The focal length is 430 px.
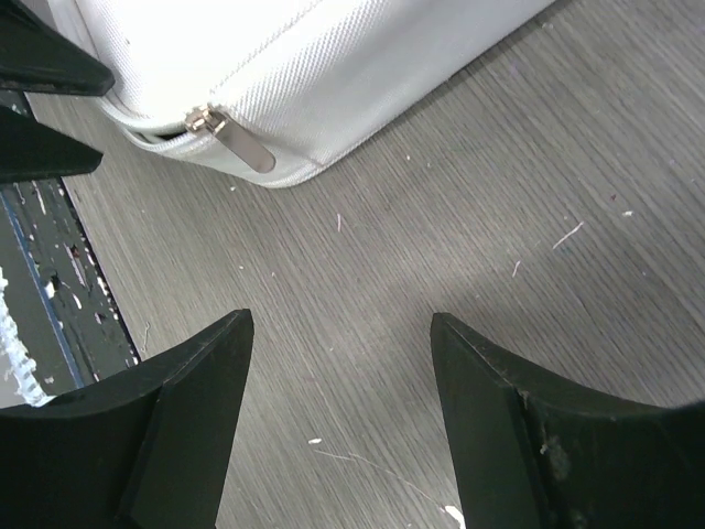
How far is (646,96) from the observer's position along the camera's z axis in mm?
183

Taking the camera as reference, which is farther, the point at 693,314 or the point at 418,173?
the point at 418,173

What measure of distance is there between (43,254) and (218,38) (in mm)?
280

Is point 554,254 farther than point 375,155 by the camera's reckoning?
No

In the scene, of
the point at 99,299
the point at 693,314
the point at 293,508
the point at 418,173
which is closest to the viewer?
the point at 693,314

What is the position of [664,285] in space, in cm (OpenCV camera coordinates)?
(13.4, 0.7, 18.0)

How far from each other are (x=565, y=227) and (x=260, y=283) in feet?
0.548

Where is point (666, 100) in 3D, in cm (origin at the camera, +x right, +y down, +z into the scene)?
(13.5, -7.1, 18.0)

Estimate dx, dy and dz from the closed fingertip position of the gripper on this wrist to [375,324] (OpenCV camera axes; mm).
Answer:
(17, 11, 82)

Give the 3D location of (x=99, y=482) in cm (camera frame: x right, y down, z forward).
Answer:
(-3.5, 3.1, 6.2)

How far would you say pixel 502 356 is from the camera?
0.333ft

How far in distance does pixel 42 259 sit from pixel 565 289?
14.76 inches

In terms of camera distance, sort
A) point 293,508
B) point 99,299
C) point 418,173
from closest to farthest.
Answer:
point 418,173 < point 293,508 < point 99,299

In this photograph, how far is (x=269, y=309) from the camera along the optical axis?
0.258 m

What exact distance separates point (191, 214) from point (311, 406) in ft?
0.475

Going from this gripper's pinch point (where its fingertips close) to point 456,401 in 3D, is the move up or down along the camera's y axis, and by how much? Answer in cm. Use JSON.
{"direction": "down", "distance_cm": 1.8}

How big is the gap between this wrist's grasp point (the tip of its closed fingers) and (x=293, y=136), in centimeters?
8.6

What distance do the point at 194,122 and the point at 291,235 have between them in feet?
0.322

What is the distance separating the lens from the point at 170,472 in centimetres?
8.3

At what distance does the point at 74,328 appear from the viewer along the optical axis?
0.328 meters

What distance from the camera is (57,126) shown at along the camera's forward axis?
33.9cm

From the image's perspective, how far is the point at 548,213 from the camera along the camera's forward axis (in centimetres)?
19.8

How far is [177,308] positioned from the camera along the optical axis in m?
0.287

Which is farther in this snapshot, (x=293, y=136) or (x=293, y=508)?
(x=293, y=508)

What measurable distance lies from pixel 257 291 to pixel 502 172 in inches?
5.99

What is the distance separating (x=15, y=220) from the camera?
0.357m

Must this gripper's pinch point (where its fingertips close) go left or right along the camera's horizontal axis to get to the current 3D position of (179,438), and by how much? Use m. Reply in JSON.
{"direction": "left", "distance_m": 0.032}
